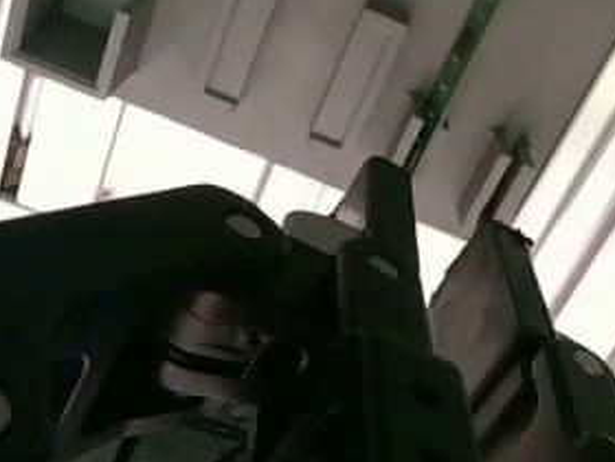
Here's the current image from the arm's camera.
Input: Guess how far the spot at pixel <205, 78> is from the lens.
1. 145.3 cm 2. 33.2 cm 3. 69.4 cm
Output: 2
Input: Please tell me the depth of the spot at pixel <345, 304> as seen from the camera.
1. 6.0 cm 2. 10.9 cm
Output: 2
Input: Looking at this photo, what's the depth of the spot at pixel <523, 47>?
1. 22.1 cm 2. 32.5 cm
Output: 2
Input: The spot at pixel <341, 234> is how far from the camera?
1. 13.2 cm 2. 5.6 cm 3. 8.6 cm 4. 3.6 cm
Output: 1
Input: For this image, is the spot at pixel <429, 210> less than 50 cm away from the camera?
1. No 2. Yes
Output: 2
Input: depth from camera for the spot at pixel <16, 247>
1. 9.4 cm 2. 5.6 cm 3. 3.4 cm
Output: 1
